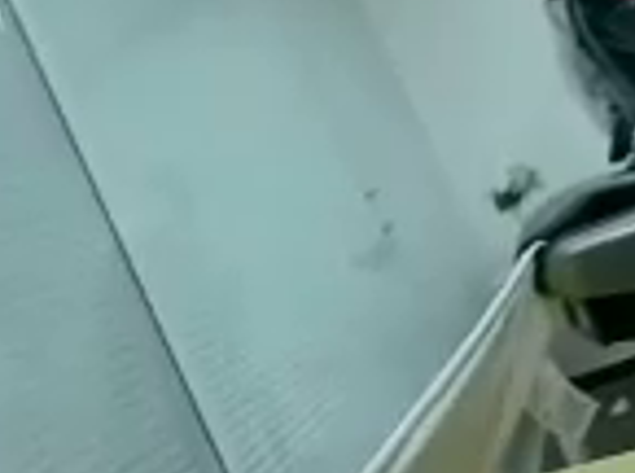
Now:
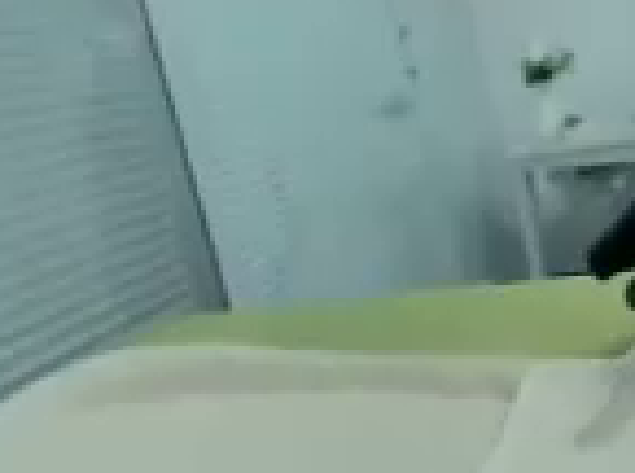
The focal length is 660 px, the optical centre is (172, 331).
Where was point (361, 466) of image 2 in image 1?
out of view
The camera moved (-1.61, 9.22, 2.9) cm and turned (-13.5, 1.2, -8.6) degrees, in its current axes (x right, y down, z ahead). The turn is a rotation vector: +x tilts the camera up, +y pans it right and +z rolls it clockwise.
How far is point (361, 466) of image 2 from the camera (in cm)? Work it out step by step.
Same point in image 1: out of view, so can't triangulate
Depth: about 32.8 cm
